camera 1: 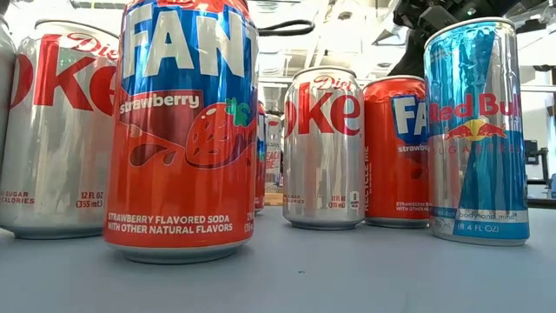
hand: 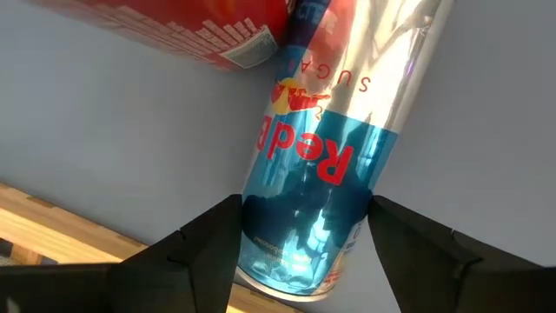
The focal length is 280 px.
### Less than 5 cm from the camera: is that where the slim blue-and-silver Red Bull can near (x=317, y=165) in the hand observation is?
No

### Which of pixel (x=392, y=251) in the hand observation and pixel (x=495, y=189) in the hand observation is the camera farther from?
pixel (x=495, y=189) in the hand observation

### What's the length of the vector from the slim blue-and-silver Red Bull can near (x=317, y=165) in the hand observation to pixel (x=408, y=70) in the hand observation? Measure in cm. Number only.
4.1

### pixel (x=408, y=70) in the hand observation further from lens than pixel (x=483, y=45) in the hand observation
No

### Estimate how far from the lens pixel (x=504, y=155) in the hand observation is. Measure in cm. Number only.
15.0

